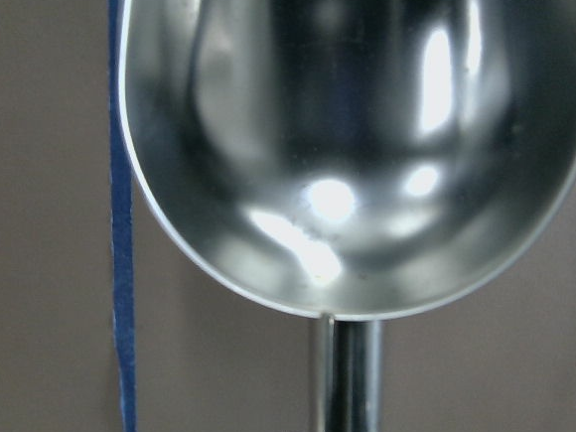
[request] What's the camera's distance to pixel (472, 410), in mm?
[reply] Roughly 224 millimeters from the viewpoint.
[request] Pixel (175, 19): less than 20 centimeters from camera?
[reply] yep
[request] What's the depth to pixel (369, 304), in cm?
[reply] Looks like 11 centimeters.
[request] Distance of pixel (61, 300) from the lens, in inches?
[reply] Pixel (61, 300) sits about 9 inches away.
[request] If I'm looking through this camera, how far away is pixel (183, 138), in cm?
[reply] 12 centimeters from the camera.
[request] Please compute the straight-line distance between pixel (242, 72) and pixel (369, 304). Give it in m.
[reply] roughly 0.07 meters
